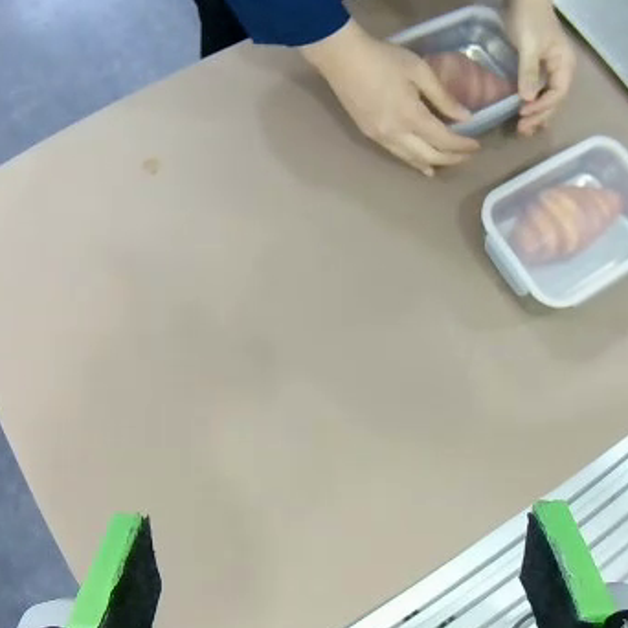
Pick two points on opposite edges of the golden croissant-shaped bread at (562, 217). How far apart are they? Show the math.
Real size ≈ 7.1 cm
Endpoints: (538, 193), (588, 243)
Size in the image = sqrt((588 - 538)^2 + (243 - 193)^2) = 71 px
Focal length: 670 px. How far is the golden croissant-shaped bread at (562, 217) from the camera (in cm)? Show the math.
Depth = focal length * real size / size in the image = 670 * 7.1 / 71 = 67.0 cm
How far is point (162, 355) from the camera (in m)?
0.63
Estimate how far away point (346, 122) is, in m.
0.70
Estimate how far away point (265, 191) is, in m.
0.67
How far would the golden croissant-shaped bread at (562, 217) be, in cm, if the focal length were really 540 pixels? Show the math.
Depth = focal length * real size / size in the image = 540 * 7.1 / 71 = 54.0 cm
